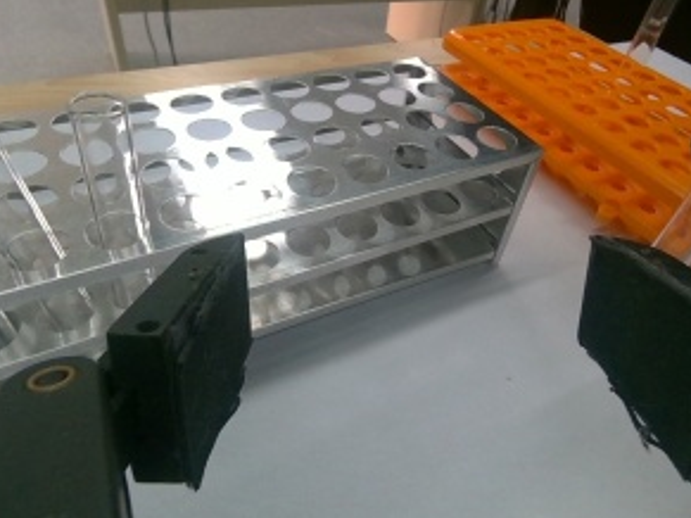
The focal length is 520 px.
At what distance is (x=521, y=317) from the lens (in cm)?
25.5

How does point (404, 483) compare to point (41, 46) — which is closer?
point (404, 483)

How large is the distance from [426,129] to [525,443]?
0.143 m

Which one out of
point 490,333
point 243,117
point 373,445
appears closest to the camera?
point 373,445

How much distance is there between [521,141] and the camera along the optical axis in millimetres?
231

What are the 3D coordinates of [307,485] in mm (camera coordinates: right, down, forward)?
(-14, 83, 187)

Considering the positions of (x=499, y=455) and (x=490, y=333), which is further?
(x=490, y=333)

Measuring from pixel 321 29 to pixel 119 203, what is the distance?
223.1cm

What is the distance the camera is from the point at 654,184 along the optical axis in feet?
0.891

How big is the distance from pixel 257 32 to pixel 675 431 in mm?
2290

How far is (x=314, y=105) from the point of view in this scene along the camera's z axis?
23.7 centimetres

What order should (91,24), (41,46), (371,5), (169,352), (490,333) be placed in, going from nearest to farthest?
(169,352), (490,333), (41,46), (91,24), (371,5)

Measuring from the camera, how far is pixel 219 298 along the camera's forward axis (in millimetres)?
81

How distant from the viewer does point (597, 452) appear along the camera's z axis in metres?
0.205

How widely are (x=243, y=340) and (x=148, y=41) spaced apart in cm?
163.4

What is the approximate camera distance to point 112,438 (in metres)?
0.056

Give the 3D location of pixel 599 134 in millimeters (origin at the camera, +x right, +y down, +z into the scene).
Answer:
(149, -73, 297)

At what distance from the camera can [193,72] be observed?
0.453m

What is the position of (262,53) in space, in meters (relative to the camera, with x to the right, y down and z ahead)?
(-0.313, -0.779, 1.968)

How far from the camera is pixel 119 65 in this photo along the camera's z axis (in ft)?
4.920

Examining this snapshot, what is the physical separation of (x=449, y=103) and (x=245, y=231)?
5.12 inches

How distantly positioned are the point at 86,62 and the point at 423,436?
2.022 metres
